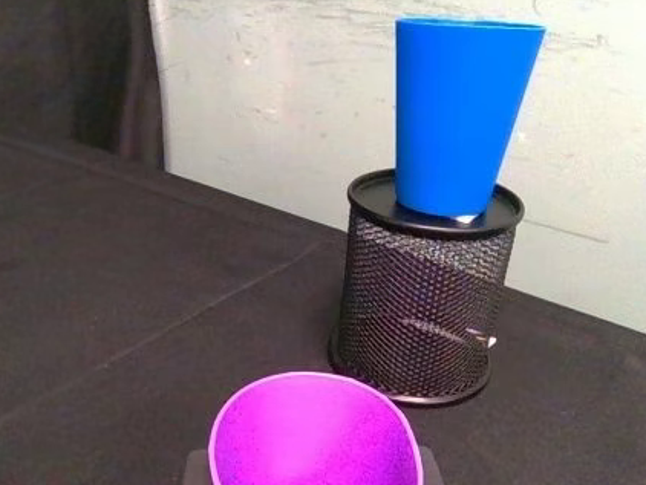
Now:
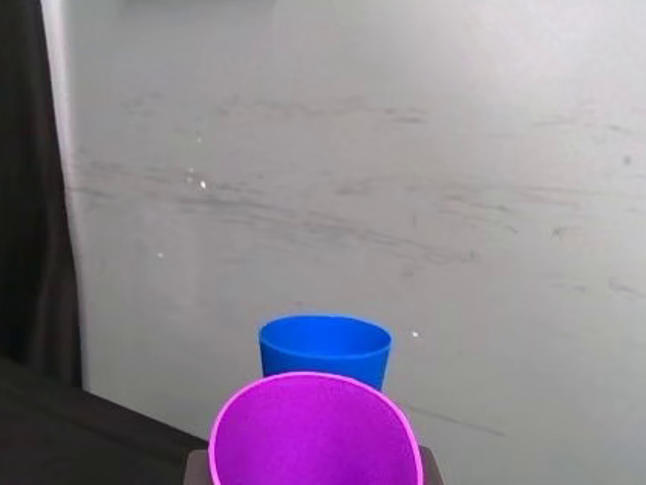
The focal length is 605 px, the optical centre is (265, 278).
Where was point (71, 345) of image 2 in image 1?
[155, 161]
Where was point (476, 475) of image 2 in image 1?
[570, 284]
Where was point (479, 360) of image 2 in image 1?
[591, 161]
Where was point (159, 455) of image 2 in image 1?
[256, 225]
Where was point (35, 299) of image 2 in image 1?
[121, 110]
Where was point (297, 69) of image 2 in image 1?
out of view
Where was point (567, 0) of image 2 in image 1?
out of view
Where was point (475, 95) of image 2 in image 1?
out of view
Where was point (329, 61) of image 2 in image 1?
out of view
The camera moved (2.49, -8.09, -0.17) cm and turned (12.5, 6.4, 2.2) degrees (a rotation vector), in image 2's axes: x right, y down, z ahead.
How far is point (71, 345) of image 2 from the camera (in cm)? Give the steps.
In image 1: (155, 161)
Lens distortion: small
Corrected for the turn = (155, 161) rotated by (-12.5, -6.4, -2.2) degrees = (84, 299)
Parallax in y = 299 − 345 = -46 px
Pixels from centre = 299 − 278 = 21 px
Depth = (focal length × move down − pixels from centre × move ahead) ÷ parallax = (605 × (-8.09) − 21 × (-0.17)) ÷ (-46) = (-4894.45 − (-3.57)) ÷ (-46) = -4890.88 ÷ (-46) = 106.3 cm
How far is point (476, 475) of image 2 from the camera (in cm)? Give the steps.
In image 1: (570, 284)
Lens distortion: small
Corrected for the turn = (570, 284) rotated by (-12.5, -6.4, -2.2) degrees = (498, 405)
Parallax in y = 405 − 475 = -70 px
Pixels from centre = 405 − 278 = 127 px
Depth = (focal length × move down − pixels from centre × move ahead) ÷ parallax = (605 × (-8.09) − 127 × (-0.17)) ÷ (-70) = (-4894.45 − (-21.59)) ÷ (-70) = -4872.86 ÷ (-70) = 69.6 cm
